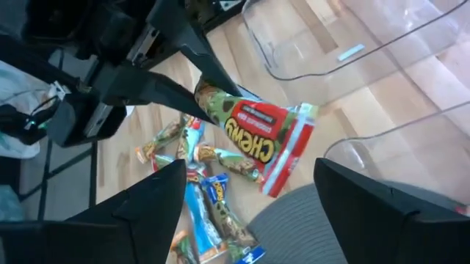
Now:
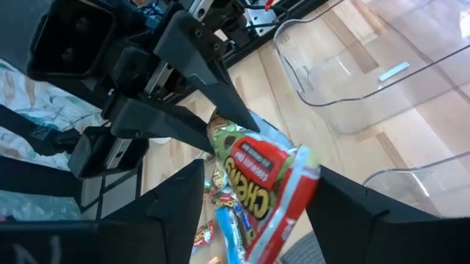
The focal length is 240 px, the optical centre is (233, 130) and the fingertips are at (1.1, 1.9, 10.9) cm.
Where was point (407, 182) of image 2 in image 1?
[358, 151]
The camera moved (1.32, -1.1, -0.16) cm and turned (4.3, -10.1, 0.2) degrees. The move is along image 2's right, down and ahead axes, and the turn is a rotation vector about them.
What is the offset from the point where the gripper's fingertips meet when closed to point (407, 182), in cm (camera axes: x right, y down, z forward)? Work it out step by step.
Same point in image 1: (358, 151)
Lens distortion: small, but the point shifts too little to triangulate reliably
Depth by eye ≈ 27.6 cm
Right of the camera ≈ 20.2 cm
Down from the camera ≈ 6.1 cm
From the fingertips = (right, down, depth) − fingertips = (20.2, 6.1, 27.6) − (1.1, 1.9, 10.9) = (19.1, 4.2, 16.7) cm
Between the fingers? no
